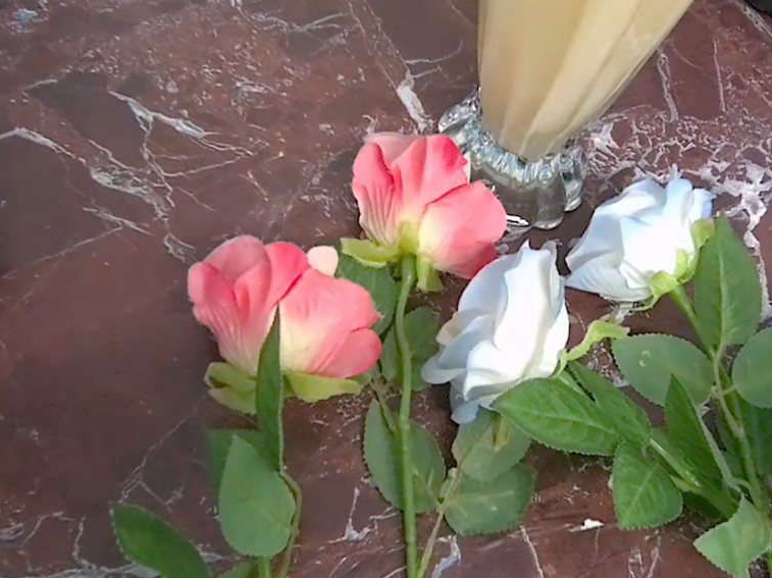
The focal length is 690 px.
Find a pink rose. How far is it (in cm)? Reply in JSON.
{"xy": [428, 214], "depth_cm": 32.7}
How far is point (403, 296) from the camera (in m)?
0.334
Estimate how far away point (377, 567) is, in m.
0.293
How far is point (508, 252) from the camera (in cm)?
38.1
